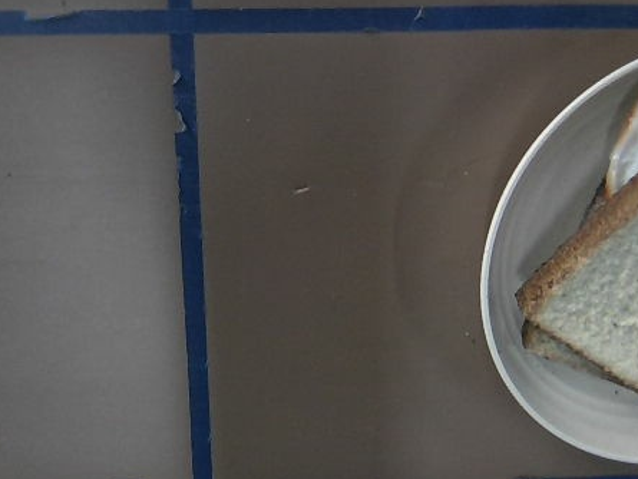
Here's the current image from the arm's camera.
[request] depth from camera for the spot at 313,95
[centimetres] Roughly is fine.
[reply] 29 centimetres
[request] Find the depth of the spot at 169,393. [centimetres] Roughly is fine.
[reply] 32 centimetres
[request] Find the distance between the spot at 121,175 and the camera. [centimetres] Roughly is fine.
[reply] 29 centimetres
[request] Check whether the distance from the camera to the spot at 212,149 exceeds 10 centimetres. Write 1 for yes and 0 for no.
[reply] 1
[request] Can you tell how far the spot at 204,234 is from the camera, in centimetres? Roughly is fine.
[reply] 30 centimetres
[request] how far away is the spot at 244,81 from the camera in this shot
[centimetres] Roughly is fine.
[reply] 29 centimetres
